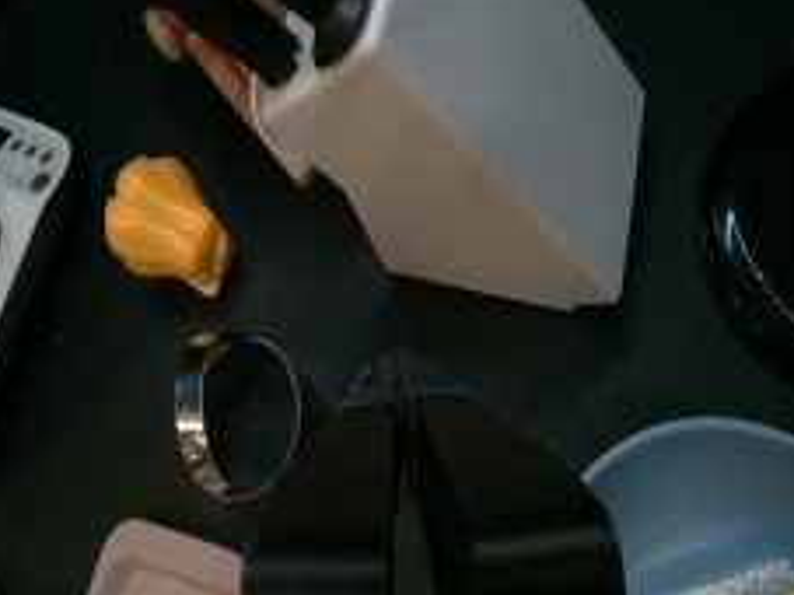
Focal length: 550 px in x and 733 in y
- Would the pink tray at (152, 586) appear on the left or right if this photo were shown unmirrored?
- Left.
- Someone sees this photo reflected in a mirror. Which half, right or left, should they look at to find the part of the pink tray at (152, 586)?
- Right.
